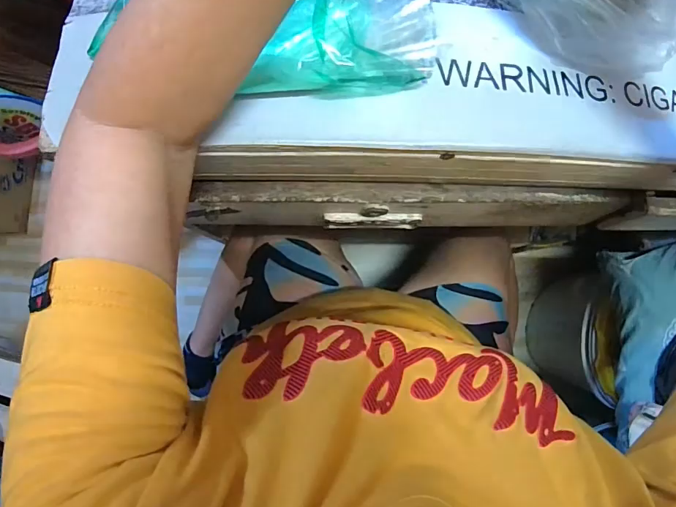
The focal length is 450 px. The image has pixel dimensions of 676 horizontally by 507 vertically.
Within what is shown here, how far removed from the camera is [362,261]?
3.397ft

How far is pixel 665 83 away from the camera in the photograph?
27.1 centimetres

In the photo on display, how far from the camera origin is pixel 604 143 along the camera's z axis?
0.876ft

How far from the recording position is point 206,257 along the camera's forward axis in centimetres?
102.9

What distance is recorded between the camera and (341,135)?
10.48 inches

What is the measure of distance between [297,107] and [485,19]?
0.15 metres

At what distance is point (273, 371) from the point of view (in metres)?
0.26

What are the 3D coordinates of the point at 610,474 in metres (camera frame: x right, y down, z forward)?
(0.151, 0.130, 0.198)

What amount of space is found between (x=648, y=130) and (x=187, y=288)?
95.8cm

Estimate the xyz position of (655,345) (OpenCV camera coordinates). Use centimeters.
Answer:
(45.7, 14.7, 52.4)

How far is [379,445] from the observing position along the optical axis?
0.22 meters

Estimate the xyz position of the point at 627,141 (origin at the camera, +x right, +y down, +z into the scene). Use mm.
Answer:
(209, -76, 267)

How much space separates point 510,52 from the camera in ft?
0.89

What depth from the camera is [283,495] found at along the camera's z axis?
17.0cm
